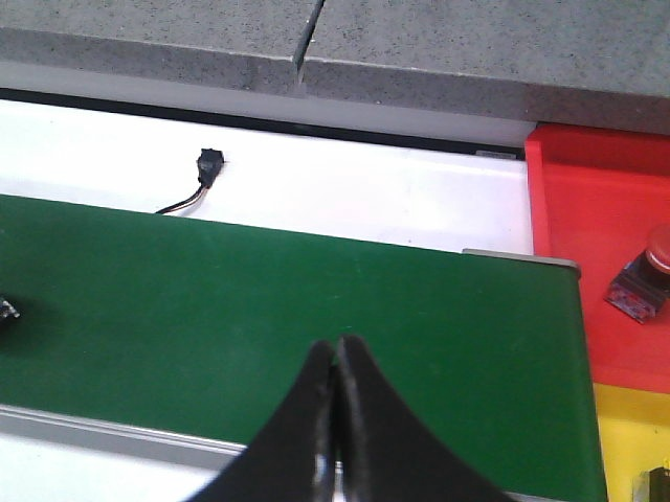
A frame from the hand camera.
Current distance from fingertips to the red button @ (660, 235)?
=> 33.0 cm
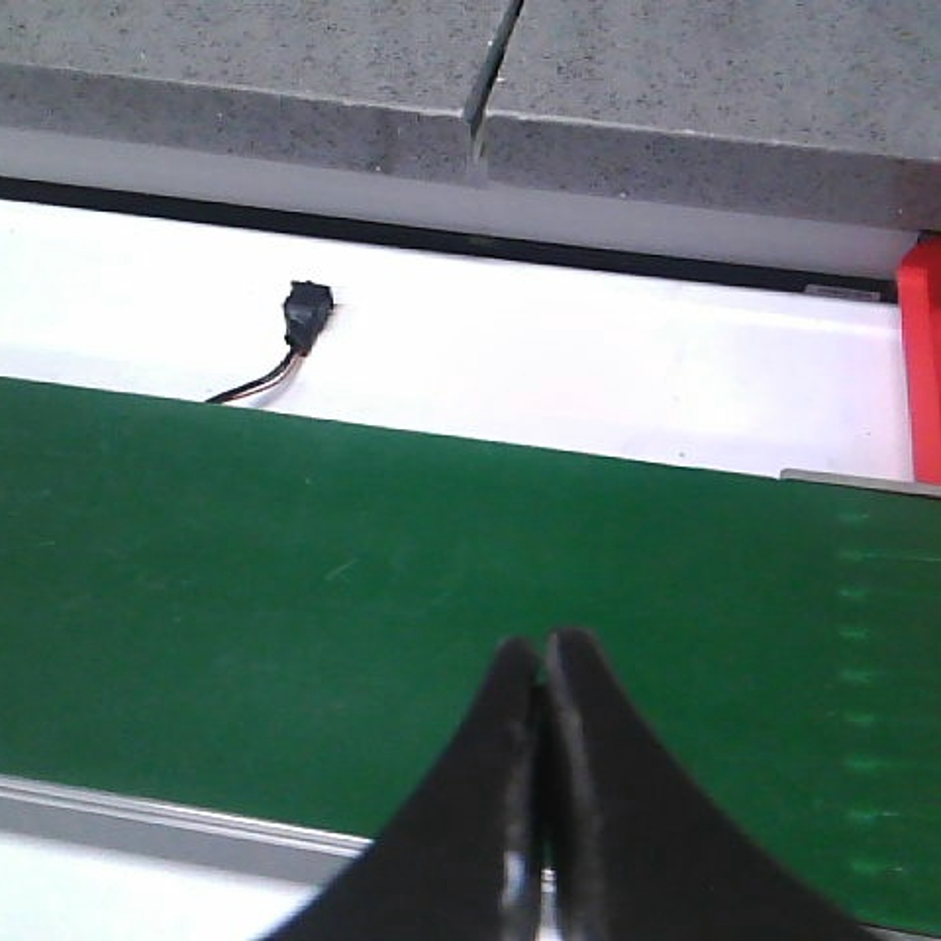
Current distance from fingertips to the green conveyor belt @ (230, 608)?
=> 23.4 cm
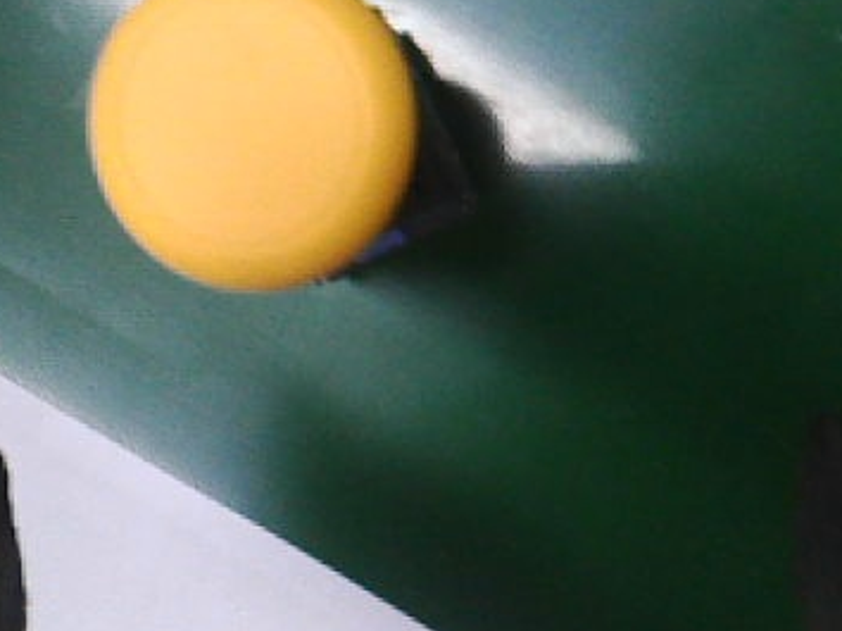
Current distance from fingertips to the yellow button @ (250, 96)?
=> 4.6 cm
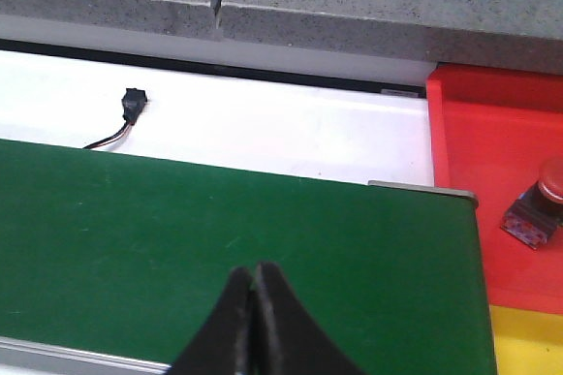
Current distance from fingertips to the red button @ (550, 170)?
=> 32.6 cm
